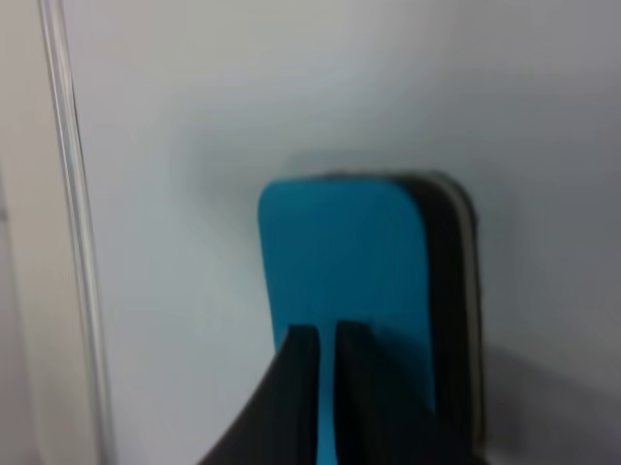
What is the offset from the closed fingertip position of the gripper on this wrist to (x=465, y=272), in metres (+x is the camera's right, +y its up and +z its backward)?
(0.029, 0.022, -0.002)

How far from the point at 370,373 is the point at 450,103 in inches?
2.39

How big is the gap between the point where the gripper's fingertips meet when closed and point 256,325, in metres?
0.075

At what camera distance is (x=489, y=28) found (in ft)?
0.382

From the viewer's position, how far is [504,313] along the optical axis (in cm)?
12.3

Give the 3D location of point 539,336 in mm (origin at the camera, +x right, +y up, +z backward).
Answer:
(45, -20, -118)

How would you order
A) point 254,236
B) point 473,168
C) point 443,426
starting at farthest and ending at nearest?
point 254,236, point 473,168, point 443,426

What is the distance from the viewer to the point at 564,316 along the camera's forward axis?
0.113 m

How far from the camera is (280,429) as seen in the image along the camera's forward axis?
0.080 meters

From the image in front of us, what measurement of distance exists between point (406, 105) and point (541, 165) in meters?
0.035

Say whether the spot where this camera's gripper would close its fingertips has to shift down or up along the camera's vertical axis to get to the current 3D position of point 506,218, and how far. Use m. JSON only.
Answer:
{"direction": "up", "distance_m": 0.033}

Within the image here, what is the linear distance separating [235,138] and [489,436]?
0.112 meters

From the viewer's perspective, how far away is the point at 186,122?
0.675 feet

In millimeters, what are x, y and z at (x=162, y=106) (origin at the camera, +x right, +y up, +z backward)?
(-55, 47, -217)

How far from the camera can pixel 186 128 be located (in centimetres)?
20.6

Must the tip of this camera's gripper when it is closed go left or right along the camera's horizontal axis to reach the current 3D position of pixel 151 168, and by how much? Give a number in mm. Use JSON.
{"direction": "left", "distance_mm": 65}

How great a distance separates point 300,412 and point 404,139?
7.2 cm

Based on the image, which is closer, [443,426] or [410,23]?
[443,426]

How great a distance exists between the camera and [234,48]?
179mm

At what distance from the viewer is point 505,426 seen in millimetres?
126

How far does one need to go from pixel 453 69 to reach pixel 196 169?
10.8cm

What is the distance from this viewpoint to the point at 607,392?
10.9 cm

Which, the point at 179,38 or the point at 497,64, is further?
the point at 179,38

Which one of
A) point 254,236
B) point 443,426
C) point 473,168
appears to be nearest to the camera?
point 443,426

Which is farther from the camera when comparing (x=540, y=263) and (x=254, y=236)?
(x=254, y=236)

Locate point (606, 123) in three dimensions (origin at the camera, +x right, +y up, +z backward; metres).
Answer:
(0.050, 0.019, -0.103)

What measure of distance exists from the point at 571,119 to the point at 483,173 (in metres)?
0.020
